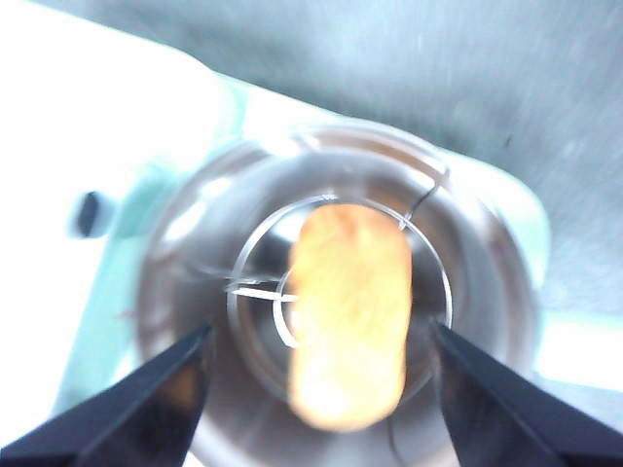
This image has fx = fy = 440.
Input: Could you work out how far sideways the hand needs to shift to line up with the orange-brown potato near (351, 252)? [metres]
Output: The off-center distance of the orange-brown potato from the gripper centerline is 0.013m to the right.
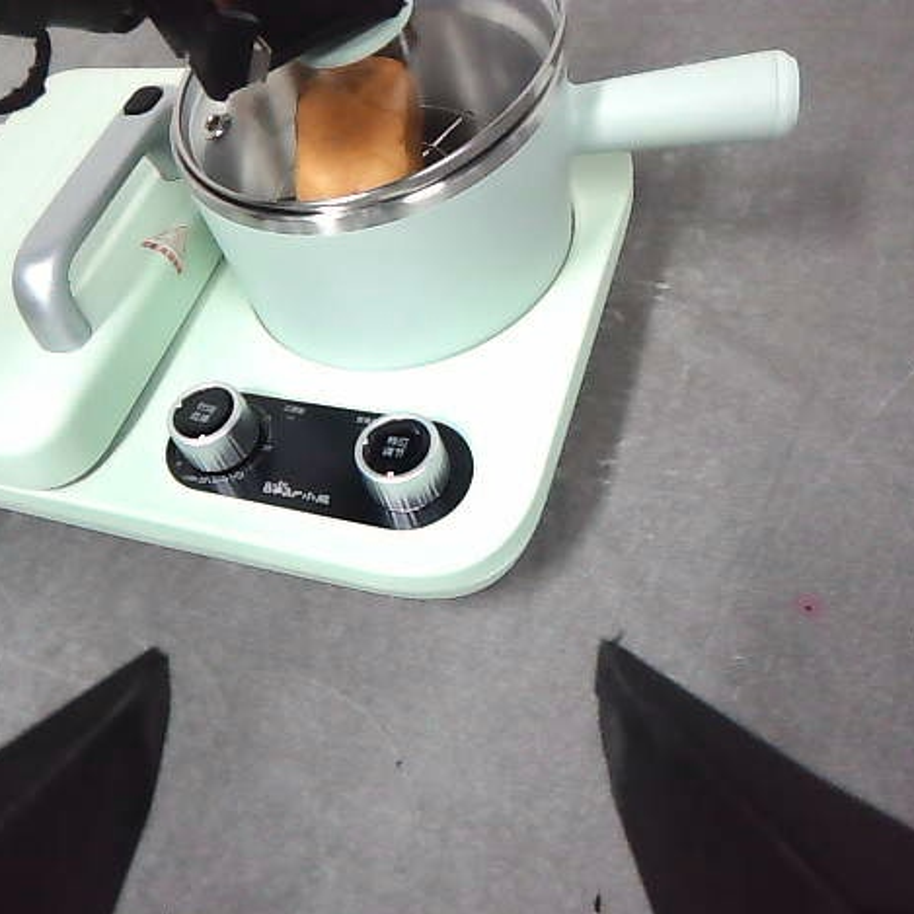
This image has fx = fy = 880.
Input: Could you work out how far sideways the hand needs to shift to line up with the pot handle near (733, 98)? [metres]
Output: The off-center distance of the pot handle near (733, 98) from the gripper centerline is 0.131m to the right.
